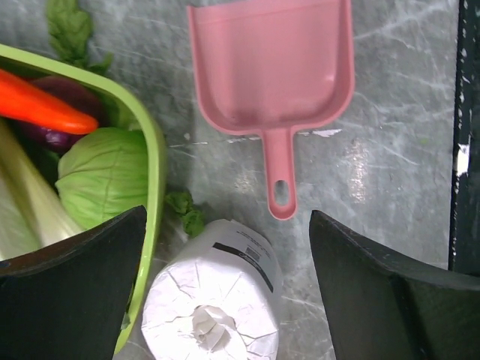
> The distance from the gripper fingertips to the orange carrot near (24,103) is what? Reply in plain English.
Straight-line range from the fingertips to the orange carrot near (24,103): 18.3 centimeters.
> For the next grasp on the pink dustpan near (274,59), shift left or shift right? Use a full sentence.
The side of the gripper that the pink dustpan near (274,59) is on is the right.
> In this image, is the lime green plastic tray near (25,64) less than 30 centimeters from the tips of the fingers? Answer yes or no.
Yes.
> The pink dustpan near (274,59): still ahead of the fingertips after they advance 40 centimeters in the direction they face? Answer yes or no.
No.
